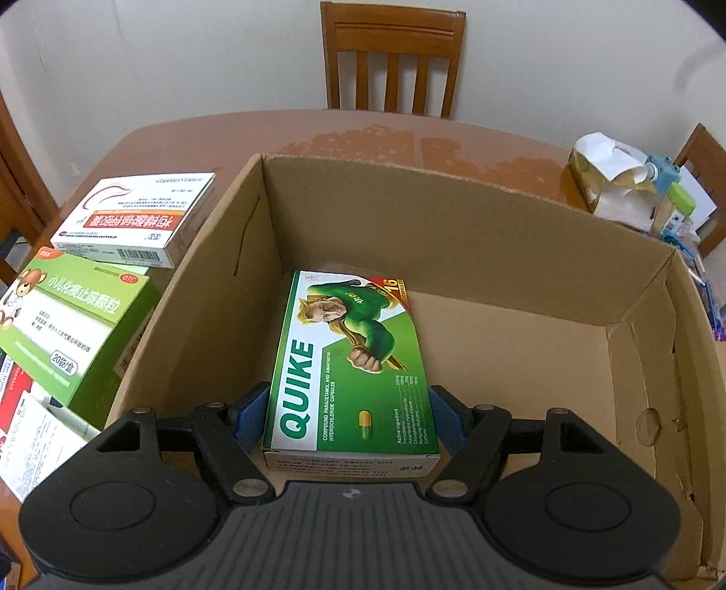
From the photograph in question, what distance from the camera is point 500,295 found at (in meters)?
0.228

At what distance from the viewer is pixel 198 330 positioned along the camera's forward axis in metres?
0.140

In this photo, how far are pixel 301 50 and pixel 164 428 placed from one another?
103.1 centimetres

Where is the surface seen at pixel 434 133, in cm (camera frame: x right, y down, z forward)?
(10.7, -22.4, 38.2)

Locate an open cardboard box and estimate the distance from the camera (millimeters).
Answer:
[454,218], 187 millimeters

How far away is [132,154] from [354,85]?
648mm

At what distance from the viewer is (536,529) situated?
0.040 m

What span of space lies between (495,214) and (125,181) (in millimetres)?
270

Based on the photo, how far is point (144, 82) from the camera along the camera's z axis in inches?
32.40

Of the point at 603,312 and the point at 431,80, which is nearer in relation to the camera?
the point at 603,312

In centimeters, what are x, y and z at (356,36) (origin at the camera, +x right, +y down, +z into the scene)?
(1.3, -68.9, 65.1)

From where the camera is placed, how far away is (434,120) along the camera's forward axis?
0.404 metres

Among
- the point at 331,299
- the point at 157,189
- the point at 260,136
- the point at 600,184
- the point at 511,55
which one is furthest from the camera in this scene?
the point at 511,55

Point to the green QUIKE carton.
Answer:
[350, 363]

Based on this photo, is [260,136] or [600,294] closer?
[600,294]

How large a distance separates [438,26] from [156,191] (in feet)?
2.763

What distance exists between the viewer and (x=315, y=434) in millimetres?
111

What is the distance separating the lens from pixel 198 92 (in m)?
0.876

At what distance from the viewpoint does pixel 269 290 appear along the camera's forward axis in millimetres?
217
